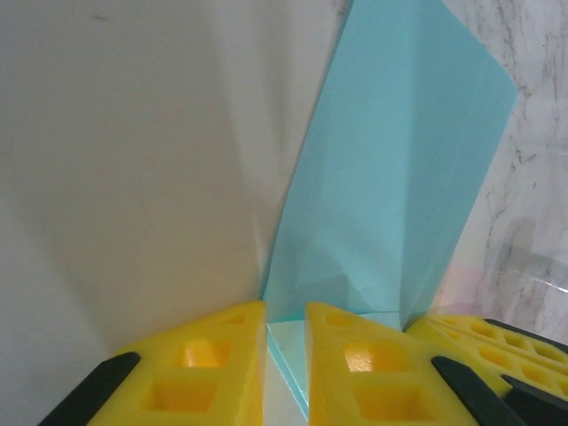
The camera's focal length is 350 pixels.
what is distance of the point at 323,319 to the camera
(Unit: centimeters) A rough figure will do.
Around 8 cm.
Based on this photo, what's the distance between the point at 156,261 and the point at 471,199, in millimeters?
That's roughly 137 mm.
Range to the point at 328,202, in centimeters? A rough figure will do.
That's 10 cm.
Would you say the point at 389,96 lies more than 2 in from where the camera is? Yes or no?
yes
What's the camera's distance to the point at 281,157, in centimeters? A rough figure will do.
The depth is 8 cm.
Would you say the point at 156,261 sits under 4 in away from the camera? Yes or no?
yes
